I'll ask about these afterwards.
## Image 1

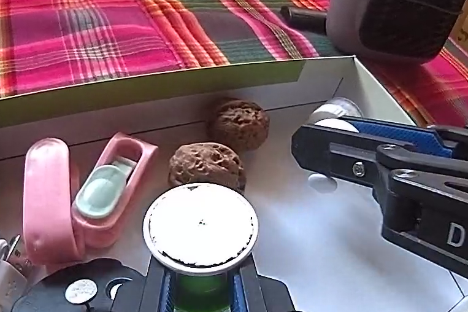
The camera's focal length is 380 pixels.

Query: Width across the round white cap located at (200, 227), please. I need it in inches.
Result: 1.3 in
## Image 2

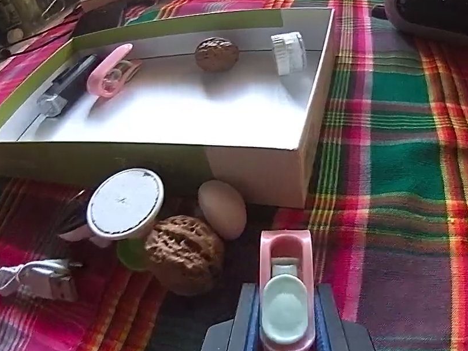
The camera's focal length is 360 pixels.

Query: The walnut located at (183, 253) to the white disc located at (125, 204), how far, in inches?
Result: 1.3 in
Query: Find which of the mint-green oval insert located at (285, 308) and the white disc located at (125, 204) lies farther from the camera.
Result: the white disc
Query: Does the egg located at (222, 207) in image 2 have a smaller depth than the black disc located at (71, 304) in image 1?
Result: no
